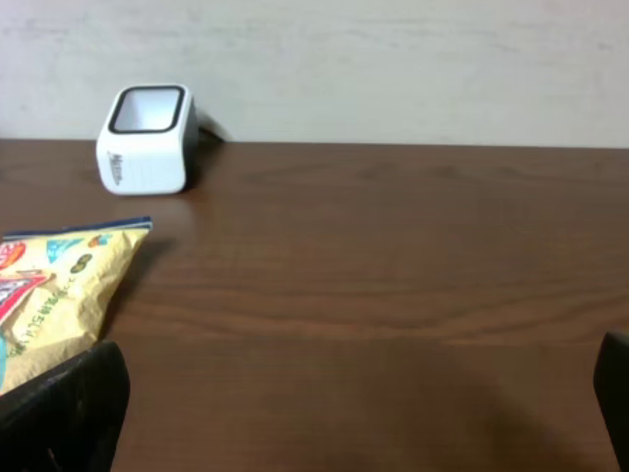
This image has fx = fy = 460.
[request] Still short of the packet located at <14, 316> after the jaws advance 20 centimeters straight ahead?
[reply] No.
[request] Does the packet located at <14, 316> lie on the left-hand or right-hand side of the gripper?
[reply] left
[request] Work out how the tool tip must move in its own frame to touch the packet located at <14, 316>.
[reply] 21.7 centimeters left, then 10.9 centimeters down, then 16.4 centimeters forward.
